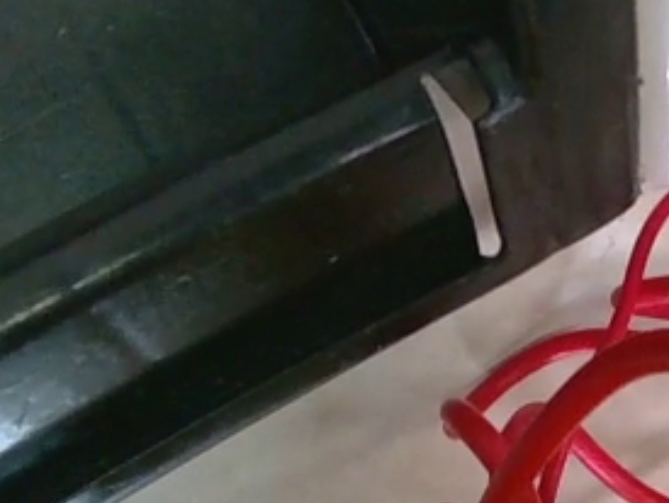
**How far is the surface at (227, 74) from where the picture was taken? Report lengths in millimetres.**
113 millimetres.

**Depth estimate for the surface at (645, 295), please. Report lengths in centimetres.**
Maybe 11.6 centimetres.

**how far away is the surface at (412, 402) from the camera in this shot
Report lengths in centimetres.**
Looks like 11.8 centimetres.

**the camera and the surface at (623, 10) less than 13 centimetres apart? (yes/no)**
yes

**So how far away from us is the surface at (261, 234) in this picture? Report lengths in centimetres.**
Roughly 7.4 centimetres.

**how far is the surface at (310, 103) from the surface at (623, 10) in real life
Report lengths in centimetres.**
My estimate is 5.4 centimetres.

